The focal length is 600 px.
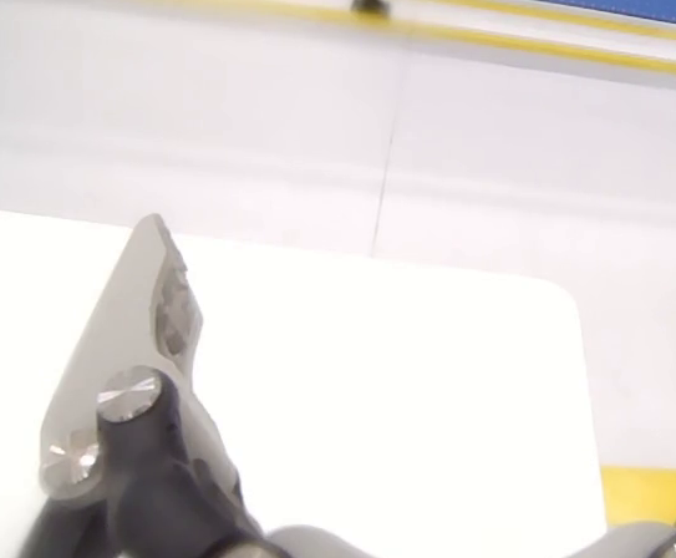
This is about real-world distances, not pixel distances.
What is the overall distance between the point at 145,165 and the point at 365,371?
1266mm

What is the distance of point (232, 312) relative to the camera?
47.4cm

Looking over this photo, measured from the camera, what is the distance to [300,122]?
164.9 cm

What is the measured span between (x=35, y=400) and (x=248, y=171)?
45.21 inches

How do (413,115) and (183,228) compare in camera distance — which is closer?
(183,228)

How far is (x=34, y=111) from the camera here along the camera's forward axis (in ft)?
5.543

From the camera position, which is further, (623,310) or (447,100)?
(447,100)

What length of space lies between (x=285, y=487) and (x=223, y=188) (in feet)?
3.871

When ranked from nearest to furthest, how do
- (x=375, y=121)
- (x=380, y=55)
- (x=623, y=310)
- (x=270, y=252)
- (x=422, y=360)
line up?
(x=422, y=360)
(x=270, y=252)
(x=623, y=310)
(x=375, y=121)
(x=380, y=55)

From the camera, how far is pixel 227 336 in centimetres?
46.0

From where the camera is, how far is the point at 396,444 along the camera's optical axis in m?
0.401

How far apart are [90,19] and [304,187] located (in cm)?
102.3

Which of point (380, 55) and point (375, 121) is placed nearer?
point (375, 121)

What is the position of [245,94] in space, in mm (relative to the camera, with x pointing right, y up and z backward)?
(-263, 511, -1730)

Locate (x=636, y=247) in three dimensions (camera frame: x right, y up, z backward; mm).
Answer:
(700, 61, -1337)

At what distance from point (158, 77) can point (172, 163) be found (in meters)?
0.379

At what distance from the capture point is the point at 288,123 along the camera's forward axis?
5.386 ft

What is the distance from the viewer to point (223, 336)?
46.0cm

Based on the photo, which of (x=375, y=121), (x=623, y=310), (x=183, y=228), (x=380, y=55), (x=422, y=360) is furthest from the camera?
(x=380, y=55)

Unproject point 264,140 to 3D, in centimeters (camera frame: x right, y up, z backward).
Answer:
(-19.3, 35.4, -160.4)

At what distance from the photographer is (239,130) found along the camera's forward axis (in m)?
1.631

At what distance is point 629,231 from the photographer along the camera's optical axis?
4.509 feet

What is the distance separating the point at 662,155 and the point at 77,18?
1.838 m
